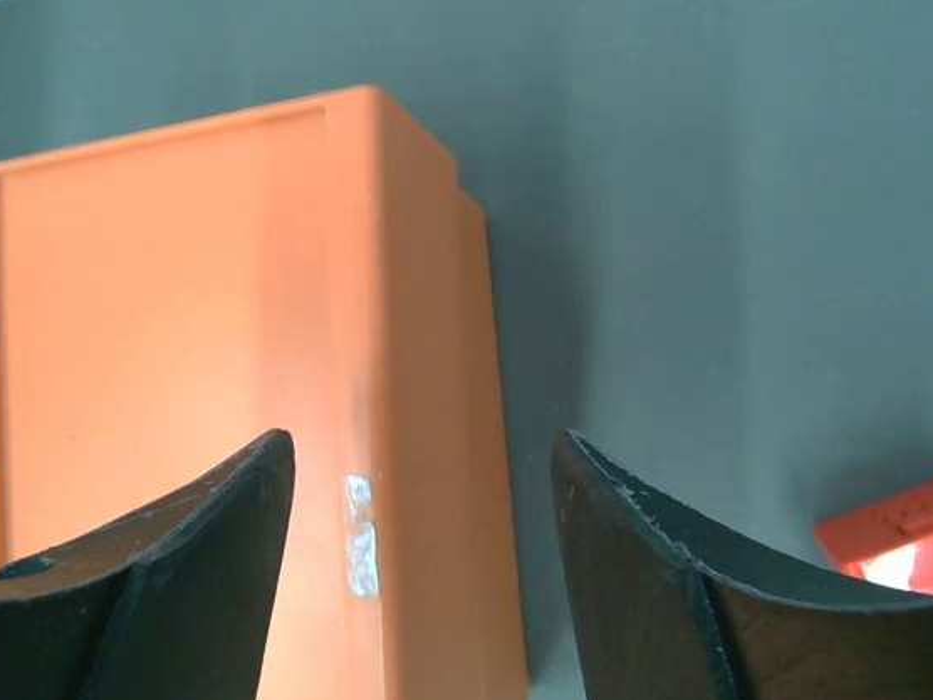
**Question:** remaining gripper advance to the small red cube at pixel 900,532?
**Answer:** 15 millimetres.

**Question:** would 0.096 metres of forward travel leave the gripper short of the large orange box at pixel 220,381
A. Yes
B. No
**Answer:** B.

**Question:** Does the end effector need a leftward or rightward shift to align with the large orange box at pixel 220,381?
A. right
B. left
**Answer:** B.

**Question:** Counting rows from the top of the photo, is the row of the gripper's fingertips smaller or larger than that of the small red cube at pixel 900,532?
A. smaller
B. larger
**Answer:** A.

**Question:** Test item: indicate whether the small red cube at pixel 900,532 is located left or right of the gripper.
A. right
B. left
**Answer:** A.

